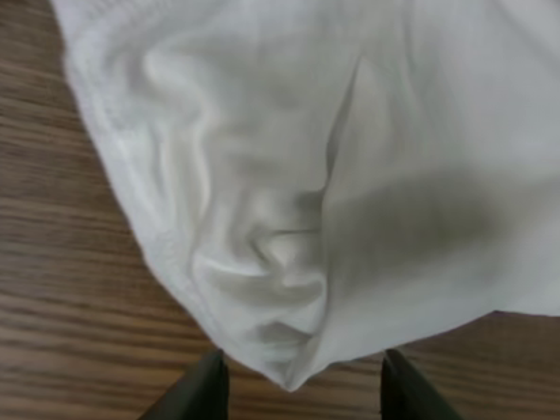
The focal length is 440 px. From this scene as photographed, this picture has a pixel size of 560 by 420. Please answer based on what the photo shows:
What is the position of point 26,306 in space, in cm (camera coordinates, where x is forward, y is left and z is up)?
(13.7, 7.6, -2.9)

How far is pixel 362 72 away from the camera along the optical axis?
0.135m

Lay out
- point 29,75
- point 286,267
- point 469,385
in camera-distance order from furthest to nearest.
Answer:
point 469,385 > point 286,267 > point 29,75

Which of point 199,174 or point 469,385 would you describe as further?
point 469,385

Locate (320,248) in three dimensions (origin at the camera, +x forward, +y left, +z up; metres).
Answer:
(0.147, -0.014, -0.013)

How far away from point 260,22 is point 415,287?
102 millimetres

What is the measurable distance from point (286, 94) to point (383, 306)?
0.080 m

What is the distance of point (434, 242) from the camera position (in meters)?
0.158

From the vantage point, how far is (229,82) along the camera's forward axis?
12.5cm

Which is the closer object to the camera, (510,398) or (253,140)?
(253,140)

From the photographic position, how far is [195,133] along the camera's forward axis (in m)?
0.126

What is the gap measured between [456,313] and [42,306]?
139 millimetres

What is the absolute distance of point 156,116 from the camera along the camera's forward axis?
4.85 inches

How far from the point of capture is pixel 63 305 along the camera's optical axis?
13.9cm

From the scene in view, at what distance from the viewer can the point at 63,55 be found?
11.8 cm

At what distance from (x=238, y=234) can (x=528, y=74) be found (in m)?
0.113

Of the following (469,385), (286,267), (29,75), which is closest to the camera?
(29,75)

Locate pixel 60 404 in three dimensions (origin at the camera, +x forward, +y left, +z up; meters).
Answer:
(0.149, 0.073, -0.065)

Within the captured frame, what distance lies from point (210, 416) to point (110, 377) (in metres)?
0.086

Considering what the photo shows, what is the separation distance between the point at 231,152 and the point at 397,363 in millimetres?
75

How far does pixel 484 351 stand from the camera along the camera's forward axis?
0.188m

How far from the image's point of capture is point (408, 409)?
0.068m

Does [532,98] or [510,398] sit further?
[510,398]
